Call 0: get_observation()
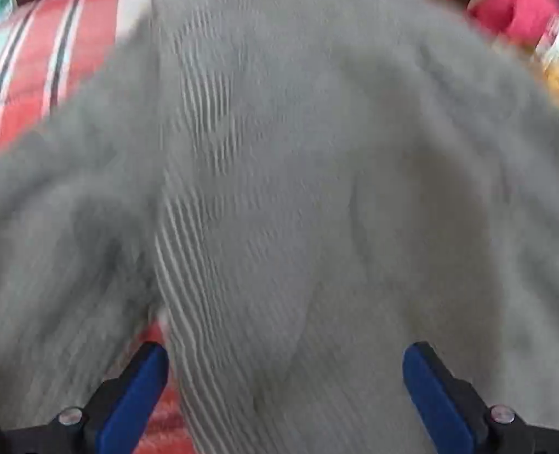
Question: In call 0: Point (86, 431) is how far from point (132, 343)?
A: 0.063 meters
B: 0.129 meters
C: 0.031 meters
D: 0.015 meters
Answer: A: 0.063 meters

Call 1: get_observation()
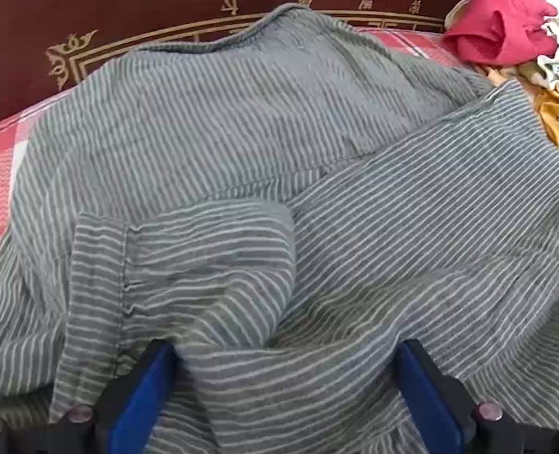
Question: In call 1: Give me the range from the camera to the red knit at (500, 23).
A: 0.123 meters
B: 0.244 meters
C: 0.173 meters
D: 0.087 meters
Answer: B: 0.244 meters

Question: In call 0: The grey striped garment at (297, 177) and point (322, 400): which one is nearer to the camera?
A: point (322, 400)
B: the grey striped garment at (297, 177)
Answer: A: point (322, 400)

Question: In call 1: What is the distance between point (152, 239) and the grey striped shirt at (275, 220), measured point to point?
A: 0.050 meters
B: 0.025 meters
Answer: A: 0.050 meters

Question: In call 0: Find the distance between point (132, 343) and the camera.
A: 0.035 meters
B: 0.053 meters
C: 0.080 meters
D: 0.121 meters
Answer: D: 0.121 meters

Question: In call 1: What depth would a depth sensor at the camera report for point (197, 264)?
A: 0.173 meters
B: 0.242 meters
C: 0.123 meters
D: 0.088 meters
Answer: C: 0.123 meters

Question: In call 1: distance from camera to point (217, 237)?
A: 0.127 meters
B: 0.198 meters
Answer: A: 0.127 meters

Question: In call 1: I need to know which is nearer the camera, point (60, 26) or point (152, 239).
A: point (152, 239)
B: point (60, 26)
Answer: A: point (152, 239)

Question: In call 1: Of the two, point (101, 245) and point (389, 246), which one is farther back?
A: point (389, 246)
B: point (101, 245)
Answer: A: point (389, 246)

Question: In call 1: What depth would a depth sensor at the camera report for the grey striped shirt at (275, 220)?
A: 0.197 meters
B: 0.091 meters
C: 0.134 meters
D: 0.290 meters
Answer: C: 0.134 meters

